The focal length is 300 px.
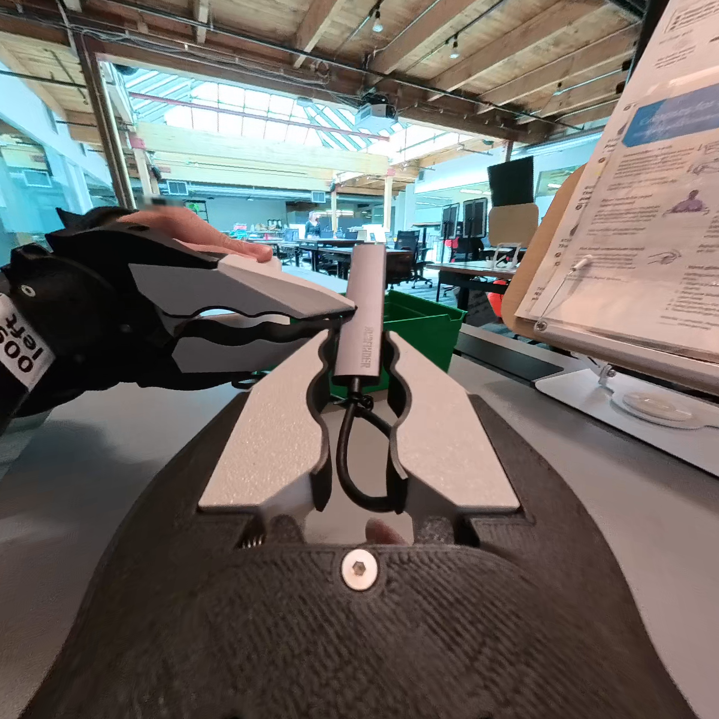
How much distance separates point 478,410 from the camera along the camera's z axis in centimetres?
8.7

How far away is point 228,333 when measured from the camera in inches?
6.50

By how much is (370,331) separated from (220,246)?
10.0 centimetres

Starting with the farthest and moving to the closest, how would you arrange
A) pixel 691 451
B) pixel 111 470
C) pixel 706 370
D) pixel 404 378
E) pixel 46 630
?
pixel 691 451
pixel 111 470
pixel 706 370
pixel 46 630
pixel 404 378

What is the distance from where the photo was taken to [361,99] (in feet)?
15.77

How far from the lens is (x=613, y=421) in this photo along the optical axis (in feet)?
1.14

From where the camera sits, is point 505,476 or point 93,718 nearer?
point 93,718

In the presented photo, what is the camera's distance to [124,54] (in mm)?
3634

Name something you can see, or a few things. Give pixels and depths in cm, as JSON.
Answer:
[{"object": "slim grey hub", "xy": [366, 296], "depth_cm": 16.1}, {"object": "grey table", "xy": [117, 447], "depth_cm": 30.5}, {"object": "green bin", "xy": [420, 330], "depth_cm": 40.0}]

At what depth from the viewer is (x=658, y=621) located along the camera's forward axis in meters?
0.17

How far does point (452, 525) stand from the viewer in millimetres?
64

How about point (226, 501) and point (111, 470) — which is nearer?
point (226, 501)

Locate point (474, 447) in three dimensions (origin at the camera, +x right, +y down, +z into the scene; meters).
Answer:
(0.029, 0.022, 0.076)

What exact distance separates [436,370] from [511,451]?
0.119 ft

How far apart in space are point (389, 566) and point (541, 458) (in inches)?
1.83

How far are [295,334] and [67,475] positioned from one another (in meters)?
0.28

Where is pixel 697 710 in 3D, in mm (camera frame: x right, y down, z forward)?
(156, 162, 139)

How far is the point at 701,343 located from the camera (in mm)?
253
